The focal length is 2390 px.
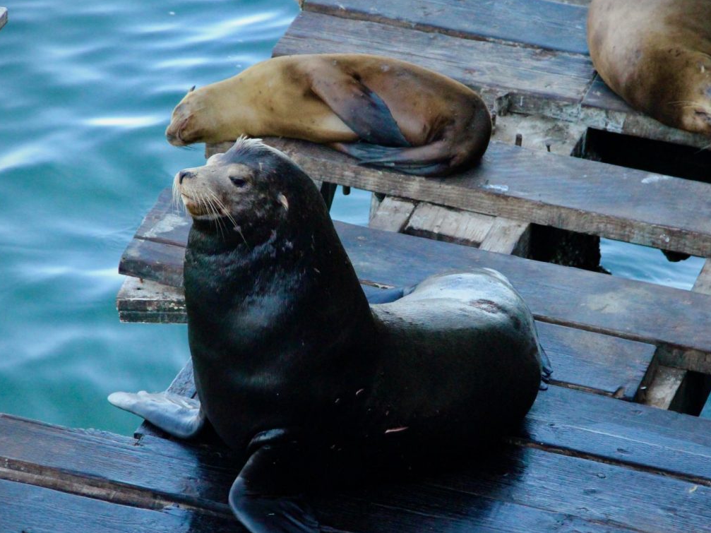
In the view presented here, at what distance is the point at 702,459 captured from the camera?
6057 millimetres

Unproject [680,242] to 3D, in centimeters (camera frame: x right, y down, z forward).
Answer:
(107, -8, 786)

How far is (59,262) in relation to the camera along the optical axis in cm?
1173

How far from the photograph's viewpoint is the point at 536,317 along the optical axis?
23.4ft

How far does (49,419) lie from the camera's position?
1027 centimetres

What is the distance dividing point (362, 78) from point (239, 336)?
3682 mm

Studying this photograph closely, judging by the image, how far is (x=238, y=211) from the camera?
5316 millimetres

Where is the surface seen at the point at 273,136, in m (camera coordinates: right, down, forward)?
(-0.31, -0.49, 9.04)

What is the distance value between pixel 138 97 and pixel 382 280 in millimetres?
6951

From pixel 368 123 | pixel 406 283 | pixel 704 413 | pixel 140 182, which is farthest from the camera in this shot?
pixel 140 182

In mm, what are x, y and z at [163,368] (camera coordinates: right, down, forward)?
(-882, 470, 10968)

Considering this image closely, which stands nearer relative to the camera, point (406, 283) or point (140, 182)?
point (406, 283)

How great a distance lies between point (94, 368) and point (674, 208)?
3491mm

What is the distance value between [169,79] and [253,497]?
9.24 m

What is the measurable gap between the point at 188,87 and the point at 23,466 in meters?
8.56

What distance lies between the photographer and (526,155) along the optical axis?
8.67m

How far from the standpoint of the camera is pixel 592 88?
31.4 feet

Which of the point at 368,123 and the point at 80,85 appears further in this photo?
the point at 80,85

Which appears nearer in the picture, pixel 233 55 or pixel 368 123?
pixel 368 123

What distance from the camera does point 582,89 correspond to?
9550mm

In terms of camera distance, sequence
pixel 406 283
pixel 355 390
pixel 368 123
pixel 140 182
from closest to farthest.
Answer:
pixel 355 390 → pixel 406 283 → pixel 368 123 → pixel 140 182

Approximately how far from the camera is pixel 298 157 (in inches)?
341

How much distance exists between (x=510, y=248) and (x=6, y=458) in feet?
8.32
